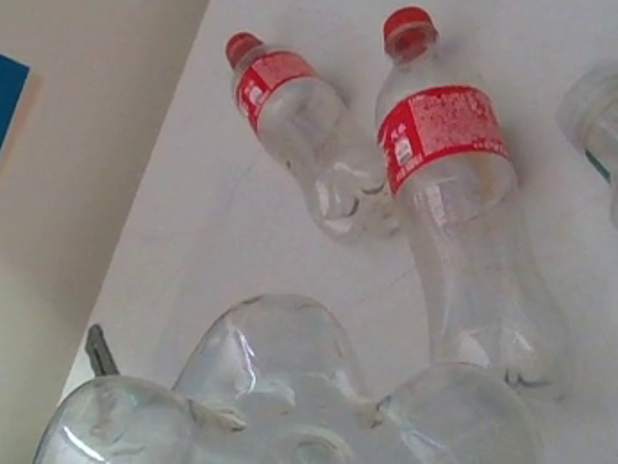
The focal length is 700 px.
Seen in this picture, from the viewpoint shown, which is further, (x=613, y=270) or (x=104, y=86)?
(x=104, y=86)

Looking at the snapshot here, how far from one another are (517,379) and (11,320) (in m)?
0.594

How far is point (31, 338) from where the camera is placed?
29.30 inches

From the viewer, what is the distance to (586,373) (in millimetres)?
317

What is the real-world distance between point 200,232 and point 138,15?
292 millimetres

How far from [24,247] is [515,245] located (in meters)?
0.554

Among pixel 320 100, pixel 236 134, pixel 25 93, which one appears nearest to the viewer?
pixel 320 100

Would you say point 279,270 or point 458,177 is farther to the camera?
point 279,270

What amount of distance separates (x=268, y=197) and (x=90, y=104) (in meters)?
0.300

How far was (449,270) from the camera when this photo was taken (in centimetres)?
32.4

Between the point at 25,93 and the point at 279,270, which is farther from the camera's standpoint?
the point at 25,93

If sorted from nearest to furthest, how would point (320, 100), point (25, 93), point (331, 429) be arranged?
1. point (331, 429)
2. point (320, 100)
3. point (25, 93)

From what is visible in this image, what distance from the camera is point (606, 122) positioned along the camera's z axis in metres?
0.300

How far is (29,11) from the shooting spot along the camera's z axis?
2.272 feet

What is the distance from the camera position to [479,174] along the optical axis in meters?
0.344

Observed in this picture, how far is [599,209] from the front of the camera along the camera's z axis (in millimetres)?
340

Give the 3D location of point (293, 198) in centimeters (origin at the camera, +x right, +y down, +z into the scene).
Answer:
(-1.1, -2.4, 52.2)

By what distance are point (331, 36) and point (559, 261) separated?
284 millimetres

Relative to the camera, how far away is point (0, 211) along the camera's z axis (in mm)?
705

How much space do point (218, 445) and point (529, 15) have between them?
38.8 centimetres

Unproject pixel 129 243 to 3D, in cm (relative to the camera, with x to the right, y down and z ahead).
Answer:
(-18.2, 1.2, 70.5)

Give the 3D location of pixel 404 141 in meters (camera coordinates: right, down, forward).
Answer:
(0.048, -0.045, 0.364)

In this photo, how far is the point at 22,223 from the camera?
0.720 metres
